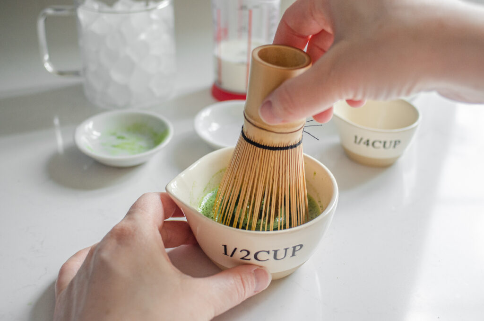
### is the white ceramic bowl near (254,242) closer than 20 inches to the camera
Yes.

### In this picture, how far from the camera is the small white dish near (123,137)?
18.5 inches.

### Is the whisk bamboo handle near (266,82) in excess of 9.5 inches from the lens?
Yes.

